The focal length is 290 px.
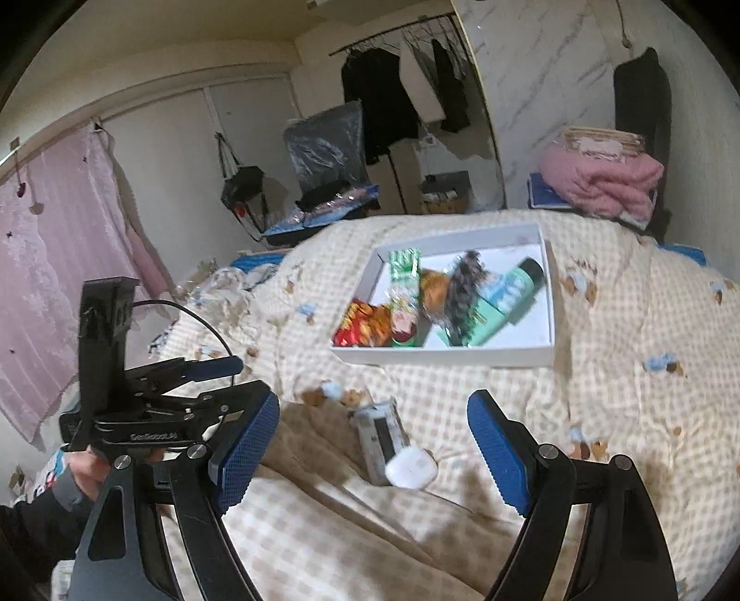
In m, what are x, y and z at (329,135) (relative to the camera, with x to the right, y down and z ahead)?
(-0.203, -0.864, 1.152)

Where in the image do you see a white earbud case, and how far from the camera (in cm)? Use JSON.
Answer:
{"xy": [412, 469], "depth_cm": 23.5}

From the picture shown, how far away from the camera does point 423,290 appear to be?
0.319m

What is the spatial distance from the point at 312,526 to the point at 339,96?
223.4 cm

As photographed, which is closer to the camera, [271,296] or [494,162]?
[271,296]

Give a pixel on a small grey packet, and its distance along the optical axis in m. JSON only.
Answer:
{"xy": [377, 432], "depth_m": 0.267}

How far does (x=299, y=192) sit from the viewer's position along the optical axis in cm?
192.8

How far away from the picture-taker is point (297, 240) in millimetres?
1082

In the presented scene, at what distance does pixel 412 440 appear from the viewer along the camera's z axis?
271 millimetres

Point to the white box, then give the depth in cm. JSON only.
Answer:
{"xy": [444, 357], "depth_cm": 27.6}

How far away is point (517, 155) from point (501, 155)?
76 mm

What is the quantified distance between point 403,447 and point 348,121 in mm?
1327

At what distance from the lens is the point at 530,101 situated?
31.78 inches

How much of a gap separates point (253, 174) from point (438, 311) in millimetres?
1656

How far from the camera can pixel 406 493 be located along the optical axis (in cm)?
19.6

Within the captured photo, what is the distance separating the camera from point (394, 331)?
324 millimetres

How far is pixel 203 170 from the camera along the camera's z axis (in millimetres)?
1318

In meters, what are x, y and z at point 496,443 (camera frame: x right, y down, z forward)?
(0.039, 0.040, 0.080)

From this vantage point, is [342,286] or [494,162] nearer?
[342,286]
